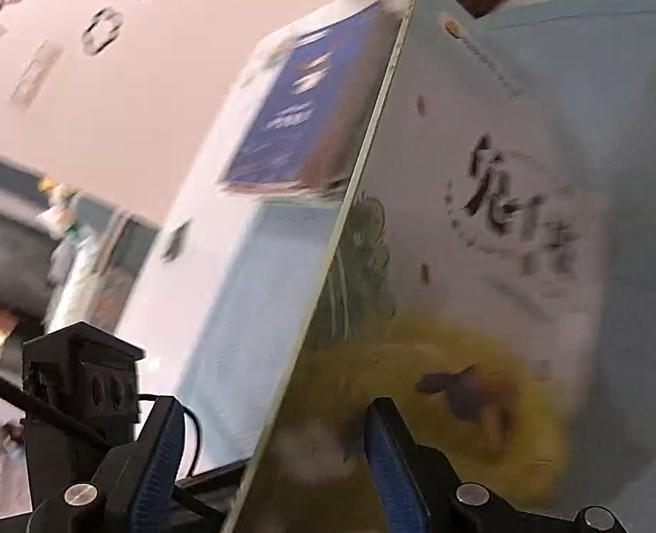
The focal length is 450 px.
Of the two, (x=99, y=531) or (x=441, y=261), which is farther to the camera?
(x=441, y=261)

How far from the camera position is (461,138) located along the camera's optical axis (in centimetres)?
14.7

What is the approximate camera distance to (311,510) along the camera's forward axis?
4.10 inches

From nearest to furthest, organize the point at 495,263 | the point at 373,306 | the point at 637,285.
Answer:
1. the point at 373,306
2. the point at 495,263
3. the point at 637,285

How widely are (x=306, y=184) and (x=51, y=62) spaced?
4.692ft

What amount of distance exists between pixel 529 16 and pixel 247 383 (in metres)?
0.419

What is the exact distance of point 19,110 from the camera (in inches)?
47.74

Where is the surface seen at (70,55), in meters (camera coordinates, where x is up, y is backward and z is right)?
(0.767, -1.254, -0.875)

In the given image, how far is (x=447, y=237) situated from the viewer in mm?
137

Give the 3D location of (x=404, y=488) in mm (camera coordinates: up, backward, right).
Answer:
(-43, -79, 16)

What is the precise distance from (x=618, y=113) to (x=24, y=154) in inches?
64.97

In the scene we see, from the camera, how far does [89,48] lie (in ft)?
4.202

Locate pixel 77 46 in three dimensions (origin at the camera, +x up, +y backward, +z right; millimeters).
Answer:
(802, -1257, -851)

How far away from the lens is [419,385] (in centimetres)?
12.4

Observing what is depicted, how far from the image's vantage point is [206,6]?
143.8cm

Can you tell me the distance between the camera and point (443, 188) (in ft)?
0.456

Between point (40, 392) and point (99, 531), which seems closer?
point (99, 531)

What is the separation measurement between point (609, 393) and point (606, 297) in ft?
0.160

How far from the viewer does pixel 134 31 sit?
1.342 meters

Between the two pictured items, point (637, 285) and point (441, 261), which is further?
point (637, 285)

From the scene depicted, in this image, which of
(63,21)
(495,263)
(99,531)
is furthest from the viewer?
(63,21)

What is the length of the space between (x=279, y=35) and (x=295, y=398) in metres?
0.860

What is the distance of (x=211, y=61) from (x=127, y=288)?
3.144 ft
